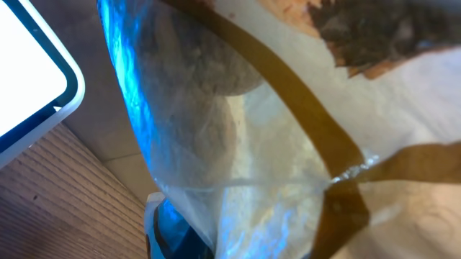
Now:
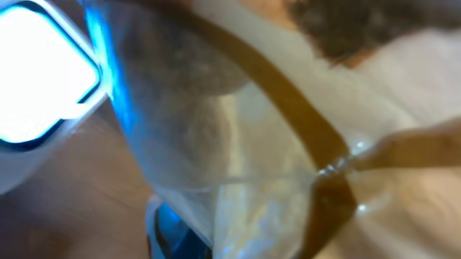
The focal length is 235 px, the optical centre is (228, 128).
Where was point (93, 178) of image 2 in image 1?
[44, 205]
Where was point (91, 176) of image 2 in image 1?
[41, 203]
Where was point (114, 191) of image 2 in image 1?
[69, 221]
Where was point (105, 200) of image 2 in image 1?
[56, 233]
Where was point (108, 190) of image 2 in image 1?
[61, 220]
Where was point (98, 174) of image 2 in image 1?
[51, 200]
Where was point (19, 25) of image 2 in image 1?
out of view
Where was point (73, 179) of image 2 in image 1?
[16, 207]
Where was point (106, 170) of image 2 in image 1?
[63, 195]
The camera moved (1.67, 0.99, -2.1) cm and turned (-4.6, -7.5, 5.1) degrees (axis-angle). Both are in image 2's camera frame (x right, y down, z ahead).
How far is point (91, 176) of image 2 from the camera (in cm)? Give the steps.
Same point in image 1: (41, 203)
Lens distortion: small
Corrected for the turn = (41, 203) rotated by (4.6, 7.5, -5.1) degrees = (96, 191)
Parallax in y = 191 - 176 = 15 px
Pixels from centre = 191 - 128 = 63 px
Depth = (focal length × move down - pixels from centre × move ahead) / parallax = (235 × 0.99 - 63 × (-2.1)) / 15 = (232.65 - (-132.3)) / 15 = 364.95 / 15 = 24.3 cm
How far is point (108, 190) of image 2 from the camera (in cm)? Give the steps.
Same point in image 1: (61, 220)
Lens distortion: small
Corrected for the turn = (61, 220) rotated by (4.6, 7.5, -5.1) degrees = (114, 205)
Parallax in y = 205 - 190 = 15 px
Pixels from centre = 205 - 128 = 77 px
Depth = (focal length × move down - pixels from centre × move ahead) / parallax = (235 × 0.99 - 77 × (-2.1)) / 15 = (232.65 - (-161.7)) / 15 = 394.35 / 15 = 26.3 cm
